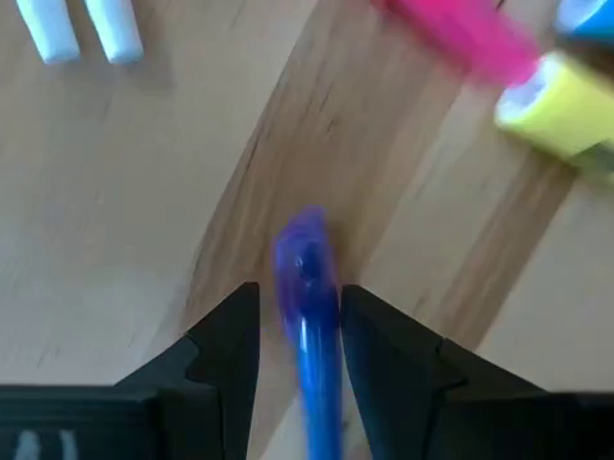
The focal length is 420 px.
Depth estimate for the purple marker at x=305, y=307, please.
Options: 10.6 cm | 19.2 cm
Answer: 10.6 cm
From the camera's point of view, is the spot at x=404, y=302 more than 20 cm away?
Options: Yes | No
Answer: No
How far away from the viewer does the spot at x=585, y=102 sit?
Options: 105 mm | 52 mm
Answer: 105 mm
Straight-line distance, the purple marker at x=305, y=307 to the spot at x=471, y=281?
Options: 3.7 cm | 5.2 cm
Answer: 5.2 cm
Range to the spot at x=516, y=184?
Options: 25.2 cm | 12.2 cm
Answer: 12.2 cm
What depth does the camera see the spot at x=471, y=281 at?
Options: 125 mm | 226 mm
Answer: 125 mm
